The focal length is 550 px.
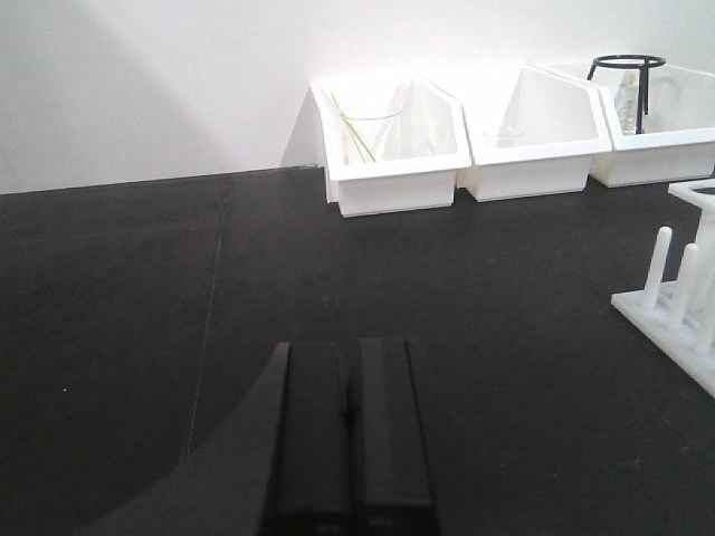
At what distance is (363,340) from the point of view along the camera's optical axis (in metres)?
0.422

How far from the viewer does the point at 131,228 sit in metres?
0.637

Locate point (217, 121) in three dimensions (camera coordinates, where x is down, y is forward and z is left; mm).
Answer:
(-171, 766, 180)

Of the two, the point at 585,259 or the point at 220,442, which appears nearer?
the point at 220,442

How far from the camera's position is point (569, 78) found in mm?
676

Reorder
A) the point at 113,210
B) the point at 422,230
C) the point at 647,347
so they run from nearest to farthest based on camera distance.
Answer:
the point at 647,347
the point at 422,230
the point at 113,210

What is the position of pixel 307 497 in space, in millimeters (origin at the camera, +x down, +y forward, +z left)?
(35, 75, 5)

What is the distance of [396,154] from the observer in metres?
0.782

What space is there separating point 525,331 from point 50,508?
32.9cm

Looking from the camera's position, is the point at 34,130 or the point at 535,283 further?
the point at 34,130

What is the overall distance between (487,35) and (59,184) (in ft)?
2.074

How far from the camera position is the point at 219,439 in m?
0.081

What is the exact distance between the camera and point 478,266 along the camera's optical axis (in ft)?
1.668

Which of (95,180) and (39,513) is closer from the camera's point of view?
(39,513)

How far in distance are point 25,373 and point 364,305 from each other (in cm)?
26.4

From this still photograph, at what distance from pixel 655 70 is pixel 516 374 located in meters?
0.571

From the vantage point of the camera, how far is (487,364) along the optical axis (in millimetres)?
386

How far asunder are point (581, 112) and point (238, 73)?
17.16 inches

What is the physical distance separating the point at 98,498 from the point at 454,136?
46.8 centimetres

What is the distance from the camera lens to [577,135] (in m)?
0.647

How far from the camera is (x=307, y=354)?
0.354 feet

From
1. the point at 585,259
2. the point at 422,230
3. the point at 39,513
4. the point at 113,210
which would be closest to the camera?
the point at 39,513

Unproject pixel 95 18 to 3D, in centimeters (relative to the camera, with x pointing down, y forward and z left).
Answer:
(-28.1, 68.8, 31.2)
